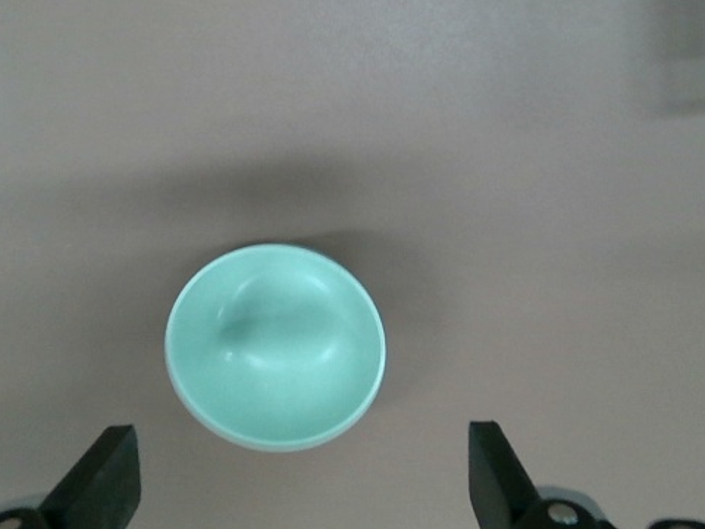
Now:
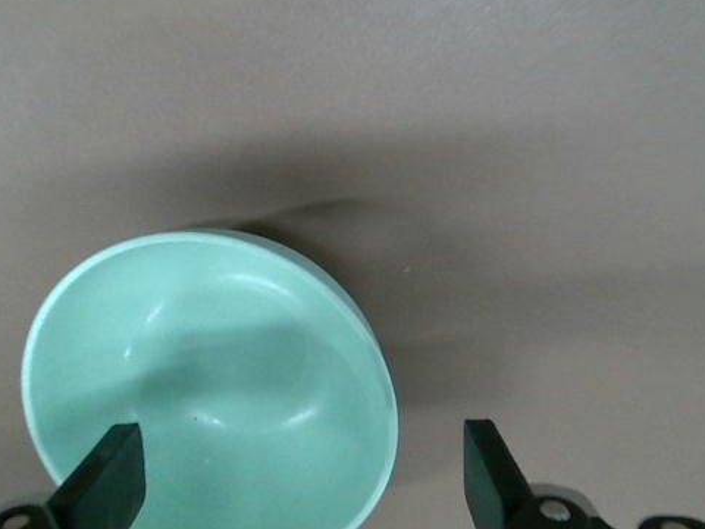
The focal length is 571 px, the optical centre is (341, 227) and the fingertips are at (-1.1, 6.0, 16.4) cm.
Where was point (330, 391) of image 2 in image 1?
[341, 340]
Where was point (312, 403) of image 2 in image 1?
[329, 347]
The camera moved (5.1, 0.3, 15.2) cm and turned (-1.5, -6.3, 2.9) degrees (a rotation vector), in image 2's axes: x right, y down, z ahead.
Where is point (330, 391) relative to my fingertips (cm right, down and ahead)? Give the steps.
Same point in image 1: (341, 340)
Lens distortion: small
With the camera's turn undone = (341, 340) rotated by (1.5, 6.3, -2.9) degrees = (409, 323)
Shift in x = 409 - 330 = 79 px
Pixels from centre = 409 - 341 = 68 px
Depth = (focal length * move right - pixels from centre * move ahead) / shift = (571 * 5.1 - 68 * 15.2) / 79 = (2912.1 - 1033.6) / 79 = 1878.5 / 79 = 23.8 cm
Right of the camera = (x - centre x) * depth / focal length = (330 - 341) * 23.8 / 571 = -0.5 cm
Down from the camera = (y - centre y) * depth / focal length = (391 - 227) * 23.8 / 571 = 6.8 cm
From the fingertips = (right, down, depth) - fingertips = (-0.5, 6.8, 23.8) - (-1.1, 6.0, 16.4) = (0.6, 0.8, 7.4) cm
If I closed now, would that point be between the fingertips? no
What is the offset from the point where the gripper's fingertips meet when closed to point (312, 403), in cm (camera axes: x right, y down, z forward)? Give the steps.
Same point in image 1: (329, 347)
Lens distortion: small
With the camera's turn undone = (329, 347) rotated by (1.5, 6.3, -2.9) degrees = (398, 331)
Shift in x = 398 - 312 = 86 px
Pixels from centre = 398 - 341 = 57 px
Depth = (focal length * move right - pixels from centre * move ahead) / shift = (571 * 5.1 - 57 * 15.2) / 86 = (2912.1 - 866.4) / 86 = 2045.7 / 86 = 23.8 cm
Right of the camera = (x - centre x) * depth / focal length = (312 - 341) * 23.8 / 571 = -1.2 cm
Down from the camera = (y - centre y) * depth / focal length = (403 - 227) * 23.8 / 571 = 7.3 cm
From the fingertips = (right, down, depth) - fingertips = (-1.2, 7.3, 23.8) - (-1.1, 6.0, 16.4) = (-0.1, 1.3, 7.4) cm
If I closed now, would that point be between the fingertips? no
